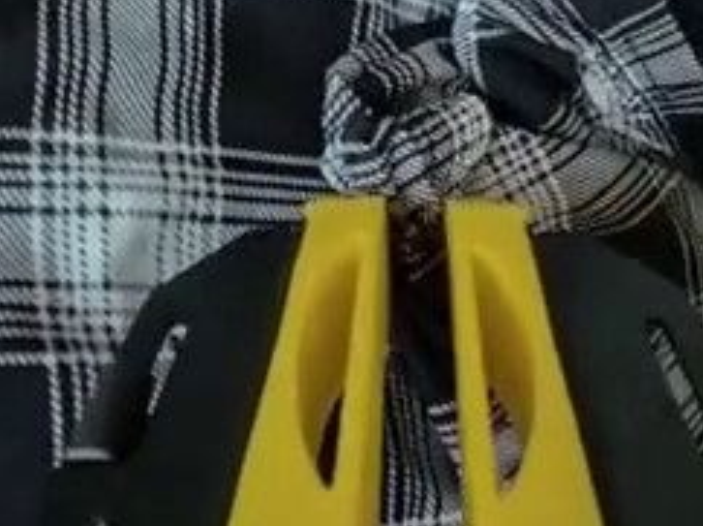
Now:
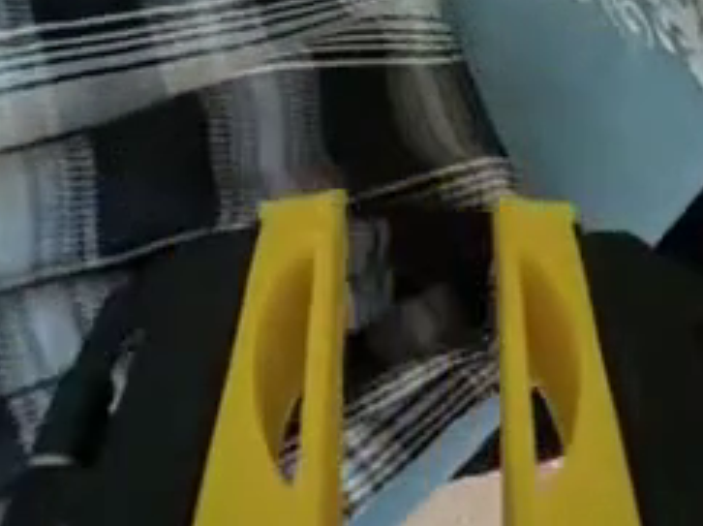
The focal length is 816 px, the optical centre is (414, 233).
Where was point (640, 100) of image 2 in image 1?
out of view
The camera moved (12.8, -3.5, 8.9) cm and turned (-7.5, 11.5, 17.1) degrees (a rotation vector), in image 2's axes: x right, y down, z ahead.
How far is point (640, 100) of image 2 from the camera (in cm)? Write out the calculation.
In image 1: out of view, so can't triangulate
Estimated depth ≈ 47.7 cm
